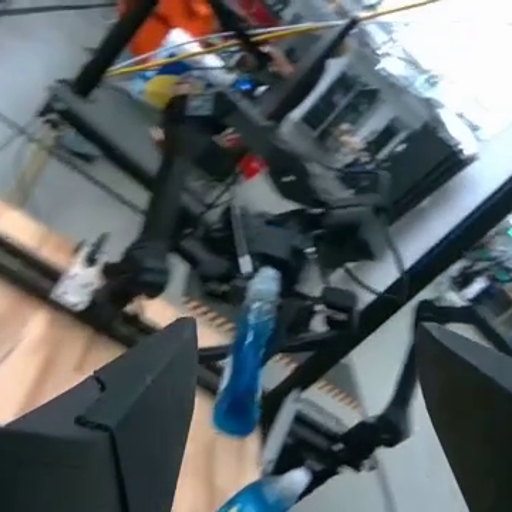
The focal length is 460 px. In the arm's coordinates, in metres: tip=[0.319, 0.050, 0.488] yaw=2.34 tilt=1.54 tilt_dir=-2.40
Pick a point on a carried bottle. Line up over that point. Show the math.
Carried bottle: at (243, 354)
Spot straight below the gripper: below the image
Offset right in the image: about 0.102 m
Offset up in the image: about 0.320 m
Image right, in the arm's axes = (cos(yaw), sin(yaw)) = (cos(2.34), sin(2.34)) = (-0.696, 0.718)
Image up, in the arm's axes = (-sin(yaw), cos(yaw)) = (-0.718, -0.696)
Move = offset right * image right + offset up * image up = 0.102 * (-0.696, 0.718) + 0.320 * (-0.718, -0.696) = (-0.301, -0.149) m
New position = tip + move = (0.319, 0.050) + (-0.301, -0.149) = (0.018, -0.099) m
Distance to move = sqrt((-0.301)^2 + (-0.149)^2) = 0.336 m
Already lined up (within 0.02 m)? 0.336 >= 0.02, so no
